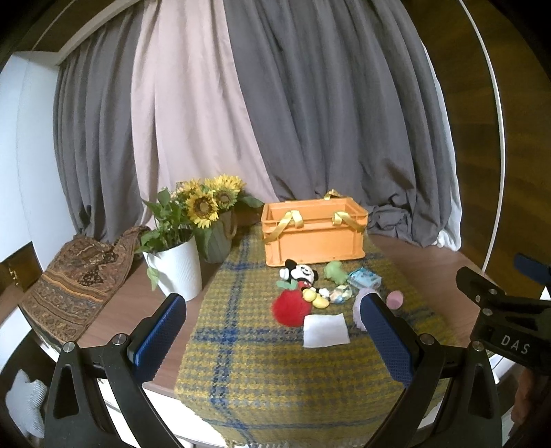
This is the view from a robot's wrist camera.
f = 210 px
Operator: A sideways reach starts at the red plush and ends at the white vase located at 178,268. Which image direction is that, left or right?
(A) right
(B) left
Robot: (B)
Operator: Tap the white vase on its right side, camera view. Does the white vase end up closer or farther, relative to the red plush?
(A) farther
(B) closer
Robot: (A)
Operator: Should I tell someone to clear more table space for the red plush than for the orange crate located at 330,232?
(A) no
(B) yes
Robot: (A)
